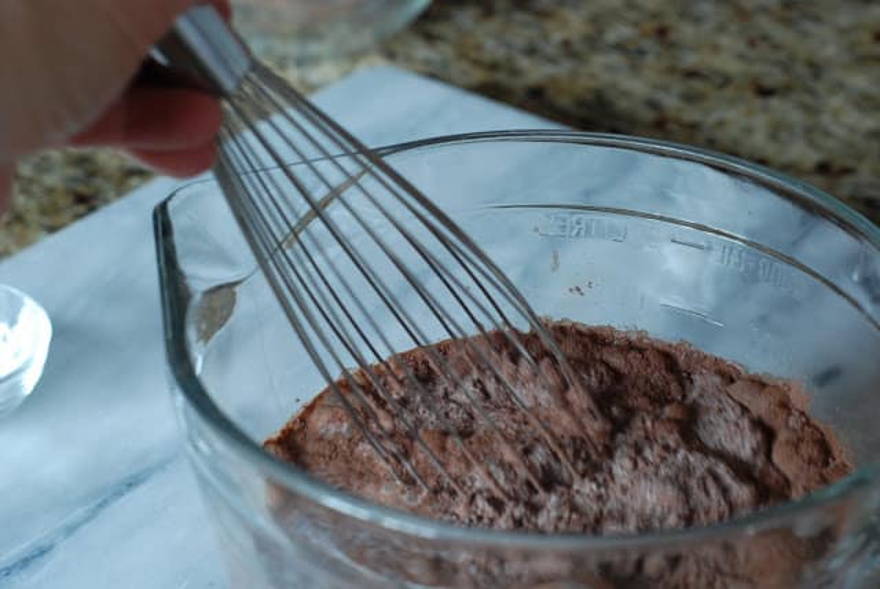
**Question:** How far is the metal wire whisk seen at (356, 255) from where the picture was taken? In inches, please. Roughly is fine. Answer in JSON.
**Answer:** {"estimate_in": 18}

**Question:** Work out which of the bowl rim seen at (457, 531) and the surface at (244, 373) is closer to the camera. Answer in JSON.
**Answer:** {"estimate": "bowl rim seen at (457, 531)"}

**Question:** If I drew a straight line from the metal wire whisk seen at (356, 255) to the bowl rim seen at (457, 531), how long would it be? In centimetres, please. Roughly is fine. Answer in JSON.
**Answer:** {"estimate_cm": 12}

